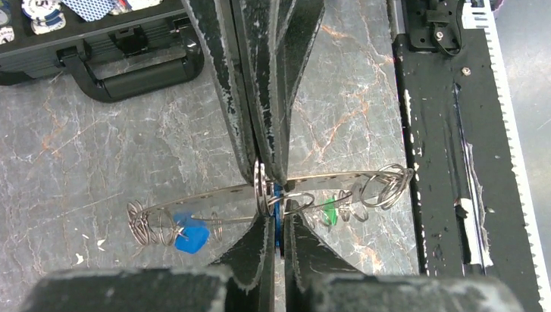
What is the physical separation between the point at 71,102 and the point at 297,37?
0.359 m

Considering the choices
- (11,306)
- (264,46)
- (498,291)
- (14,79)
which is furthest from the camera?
(14,79)

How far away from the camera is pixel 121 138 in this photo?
37.1cm

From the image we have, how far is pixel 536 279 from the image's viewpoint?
0.325m

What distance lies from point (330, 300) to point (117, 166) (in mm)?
376

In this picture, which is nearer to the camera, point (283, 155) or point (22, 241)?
point (283, 155)

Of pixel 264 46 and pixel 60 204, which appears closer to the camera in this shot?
pixel 264 46

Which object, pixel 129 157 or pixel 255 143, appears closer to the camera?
pixel 255 143

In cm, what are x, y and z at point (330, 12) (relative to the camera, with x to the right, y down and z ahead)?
(7.0, -18.3, 42.1)

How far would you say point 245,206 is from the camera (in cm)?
34.6

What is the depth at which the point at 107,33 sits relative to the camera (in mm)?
344

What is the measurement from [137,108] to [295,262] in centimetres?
35.2

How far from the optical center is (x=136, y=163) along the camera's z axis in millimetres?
363

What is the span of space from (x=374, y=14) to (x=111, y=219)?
39.5 cm

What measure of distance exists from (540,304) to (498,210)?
10.0 cm

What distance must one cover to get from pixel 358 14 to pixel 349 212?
258 mm

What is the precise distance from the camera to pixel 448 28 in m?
0.401

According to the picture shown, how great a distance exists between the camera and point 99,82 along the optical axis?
363mm

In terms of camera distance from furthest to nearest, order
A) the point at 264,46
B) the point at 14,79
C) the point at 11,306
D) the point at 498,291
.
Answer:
the point at 14,79, the point at 11,306, the point at 264,46, the point at 498,291

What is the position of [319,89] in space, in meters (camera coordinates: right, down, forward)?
(0.052, -0.078, 0.389)

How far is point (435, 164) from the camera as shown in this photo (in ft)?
1.187

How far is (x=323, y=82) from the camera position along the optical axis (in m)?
0.392

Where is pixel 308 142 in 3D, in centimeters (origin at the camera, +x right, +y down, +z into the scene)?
(3.8, -1.5, 37.0)
